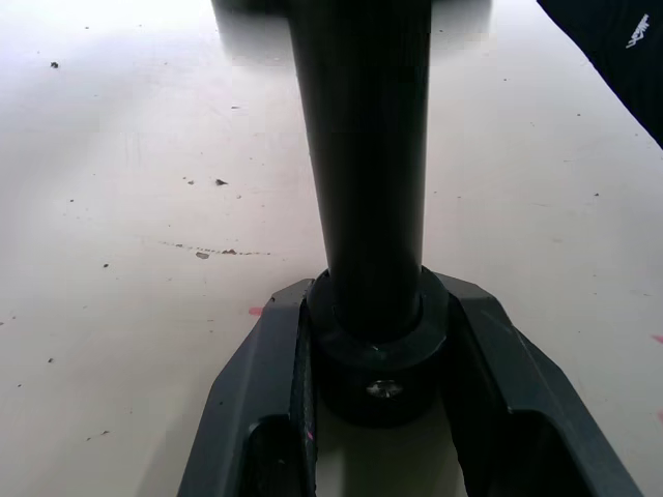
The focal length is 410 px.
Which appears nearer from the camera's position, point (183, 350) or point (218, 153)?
point (183, 350)

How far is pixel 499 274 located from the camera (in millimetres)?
114

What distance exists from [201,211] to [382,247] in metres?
0.089

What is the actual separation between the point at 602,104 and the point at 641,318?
12.3 centimetres

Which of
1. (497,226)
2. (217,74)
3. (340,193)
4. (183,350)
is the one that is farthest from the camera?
(217,74)

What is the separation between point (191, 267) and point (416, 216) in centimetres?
7.8

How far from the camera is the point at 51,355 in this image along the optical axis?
0.327 ft

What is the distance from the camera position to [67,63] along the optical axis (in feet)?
0.718

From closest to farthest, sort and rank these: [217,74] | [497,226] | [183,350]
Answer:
[183,350]
[497,226]
[217,74]

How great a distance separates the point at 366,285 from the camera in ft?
0.222

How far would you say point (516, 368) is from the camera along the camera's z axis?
6.3cm

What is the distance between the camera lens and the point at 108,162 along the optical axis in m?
0.158

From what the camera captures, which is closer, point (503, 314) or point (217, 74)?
point (503, 314)

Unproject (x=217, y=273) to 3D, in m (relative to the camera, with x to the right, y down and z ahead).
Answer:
(-0.033, 0.007, 0.117)

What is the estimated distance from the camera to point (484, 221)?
0.129 m

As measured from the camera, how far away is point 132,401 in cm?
9.1

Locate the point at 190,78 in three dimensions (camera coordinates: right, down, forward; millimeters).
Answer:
(-72, -86, 202)

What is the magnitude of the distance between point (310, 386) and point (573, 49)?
24.9 centimetres

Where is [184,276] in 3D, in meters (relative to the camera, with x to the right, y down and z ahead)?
(-0.042, 0.008, 0.116)

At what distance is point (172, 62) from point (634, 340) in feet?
0.761

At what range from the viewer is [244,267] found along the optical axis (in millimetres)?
118

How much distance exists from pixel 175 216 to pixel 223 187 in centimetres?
2.0
